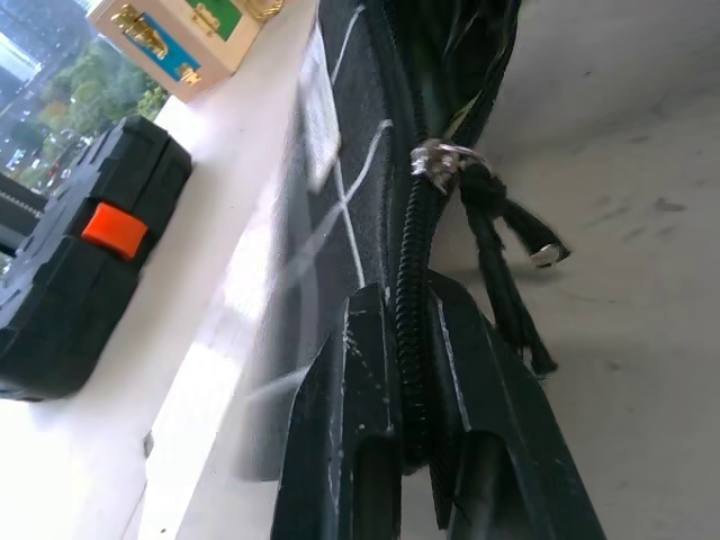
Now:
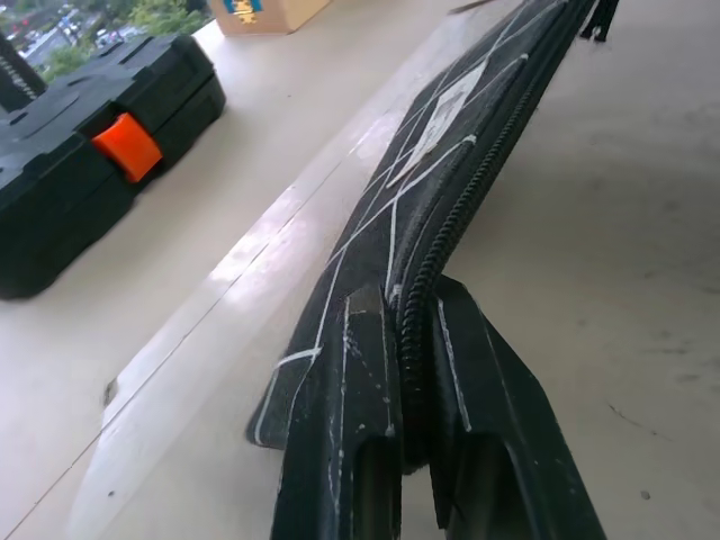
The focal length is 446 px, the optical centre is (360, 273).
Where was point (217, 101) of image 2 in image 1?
[182, 161]
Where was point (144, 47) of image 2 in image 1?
[106, 141]
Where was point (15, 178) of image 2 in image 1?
[28, 293]
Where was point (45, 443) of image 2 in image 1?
[109, 506]
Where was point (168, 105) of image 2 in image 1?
[137, 181]
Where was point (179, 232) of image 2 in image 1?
[177, 287]
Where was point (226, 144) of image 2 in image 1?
[200, 195]
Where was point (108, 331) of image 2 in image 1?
[139, 394]
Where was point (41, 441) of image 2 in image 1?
[105, 506]
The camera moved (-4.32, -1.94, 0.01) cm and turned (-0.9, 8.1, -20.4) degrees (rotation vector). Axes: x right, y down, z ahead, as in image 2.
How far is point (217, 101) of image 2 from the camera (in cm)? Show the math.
In image 1: (182, 161)
Lens distortion: small
Without the rotation = (182, 161) rotated by (0.9, -8.1, 20.4) degrees = (161, 76)
Parallax in x = 161 - 217 = -56 px
Pixels from centre = 161 - 360 = -199 px
Depth = (focal length · move right - pixels from centre · move ahead) / parallax = (446 · (-4.32) - (-199) · 0.01) / (-56) = (-1926.72 - (-1.99)) / (-56) = -1924.73 / (-56) = 34.4 cm
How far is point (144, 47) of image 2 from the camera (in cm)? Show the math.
In image 1: (106, 141)
Lens distortion: small
Without the rotation = (106, 141) rotated by (0.9, -8.1, 20.4) degrees = (86, 21)
Parallax in x = 86 - 144 = -58 px
Pixels from centre = 86 - 360 = -274 px
Depth = (focal length · move right - pixels from centre · move ahead) / parallax = (446 · (-4.32) - (-274) · 0.01) / (-58) = (-1926.72 - (-2.74)) / (-58) = -1923.98 / (-58) = 33.2 cm
